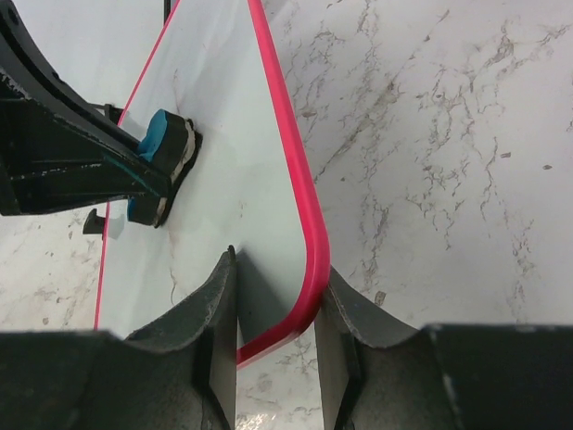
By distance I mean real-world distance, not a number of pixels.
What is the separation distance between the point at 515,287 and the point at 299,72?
297 millimetres

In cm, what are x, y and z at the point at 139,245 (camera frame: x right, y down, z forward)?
(-10.8, 2.2, 26.6)

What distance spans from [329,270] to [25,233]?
533mm

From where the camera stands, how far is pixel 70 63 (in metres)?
0.525

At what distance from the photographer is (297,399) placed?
25.9 cm

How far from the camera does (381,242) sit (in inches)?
11.09

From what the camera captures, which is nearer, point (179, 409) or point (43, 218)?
point (179, 409)

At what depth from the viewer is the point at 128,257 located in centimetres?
27.9

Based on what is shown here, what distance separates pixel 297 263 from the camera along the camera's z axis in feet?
0.389

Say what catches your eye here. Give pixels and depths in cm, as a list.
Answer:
- eraser [164, 132]: 20.2 cm

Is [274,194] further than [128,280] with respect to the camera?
No

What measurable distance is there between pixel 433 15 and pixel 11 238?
599 mm

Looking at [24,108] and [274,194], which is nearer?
[274,194]

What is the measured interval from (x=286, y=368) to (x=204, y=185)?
158 mm

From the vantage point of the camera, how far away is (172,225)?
0.220m

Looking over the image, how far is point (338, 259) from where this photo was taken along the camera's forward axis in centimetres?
29.1

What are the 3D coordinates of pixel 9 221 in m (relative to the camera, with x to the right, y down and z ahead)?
(-0.406, 0.010, 0.525)

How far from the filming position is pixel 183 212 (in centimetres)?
21.2
